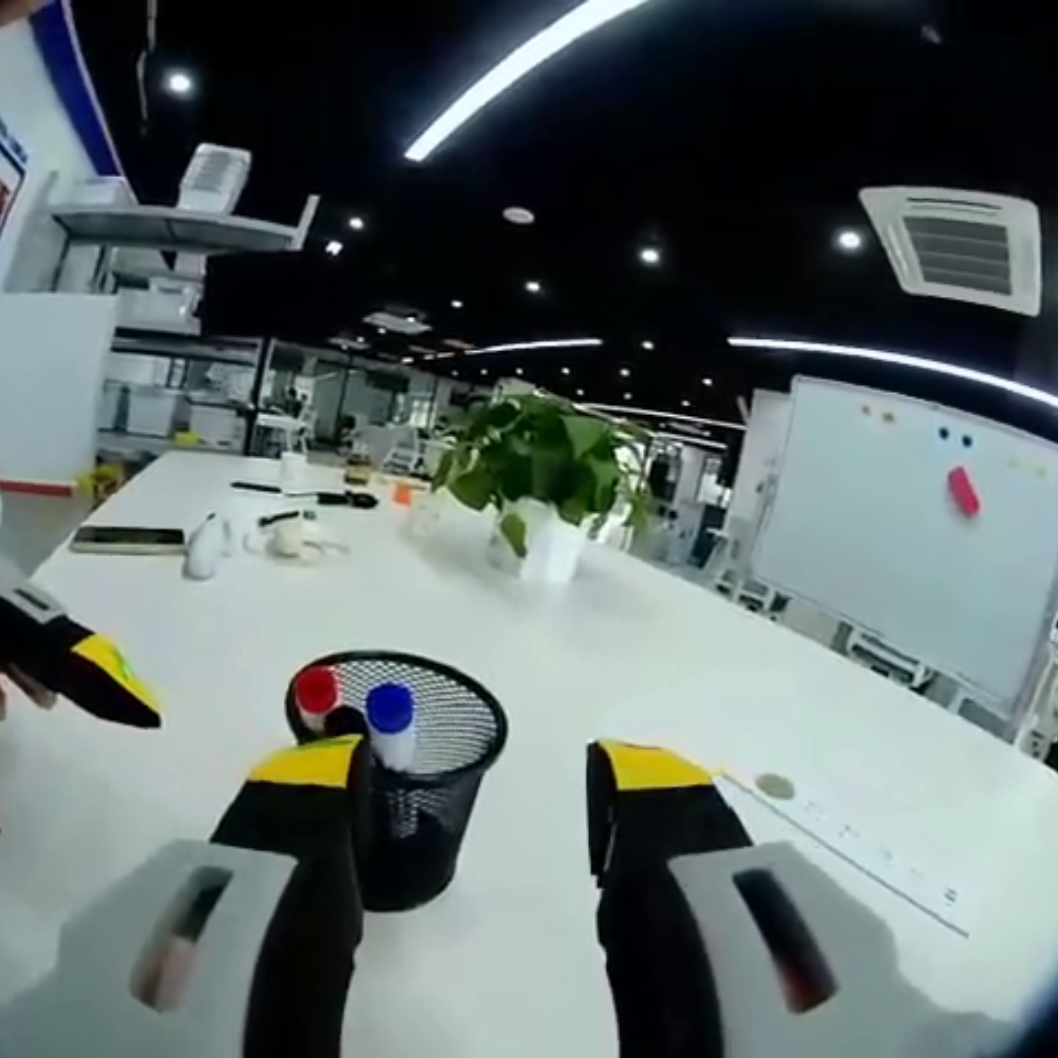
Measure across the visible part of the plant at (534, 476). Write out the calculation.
Actual size ≈ 32.8 cm
Edge pixels: (455, 447), (641, 515)
Size in pixels = √((641 - 455)² + (515 - 447)²) = 198 px
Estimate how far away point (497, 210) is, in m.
2.817
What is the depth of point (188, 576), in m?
0.463
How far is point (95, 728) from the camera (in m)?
0.204
